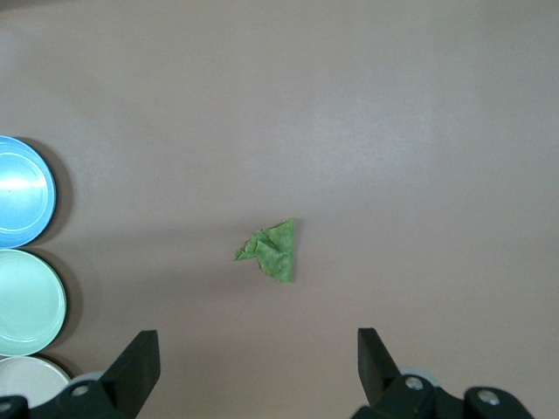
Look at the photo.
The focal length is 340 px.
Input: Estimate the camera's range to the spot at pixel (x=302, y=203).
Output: 580 millimetres
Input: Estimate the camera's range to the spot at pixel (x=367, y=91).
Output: 558 millimetres
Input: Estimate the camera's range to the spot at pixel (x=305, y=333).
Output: 599 millimetres
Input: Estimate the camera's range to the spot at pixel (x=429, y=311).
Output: 586 millimetres
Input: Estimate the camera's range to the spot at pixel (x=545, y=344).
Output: 581 millimetres
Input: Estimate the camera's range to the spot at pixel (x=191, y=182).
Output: 586 millimetres
